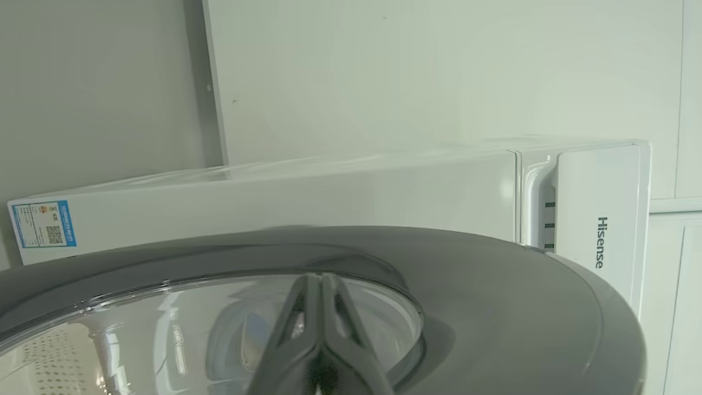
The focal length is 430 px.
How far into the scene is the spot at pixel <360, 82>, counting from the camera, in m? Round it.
Approx. 1.03 metres
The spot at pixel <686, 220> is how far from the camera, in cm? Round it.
Approx. 94 centimetres
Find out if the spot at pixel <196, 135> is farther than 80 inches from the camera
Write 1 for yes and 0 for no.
0
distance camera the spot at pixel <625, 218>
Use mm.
Approx. 405 millimetres
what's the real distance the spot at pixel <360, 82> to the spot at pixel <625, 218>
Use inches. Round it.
Approx. 29 inches
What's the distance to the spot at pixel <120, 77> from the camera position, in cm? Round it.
Approx. 85 centimetres
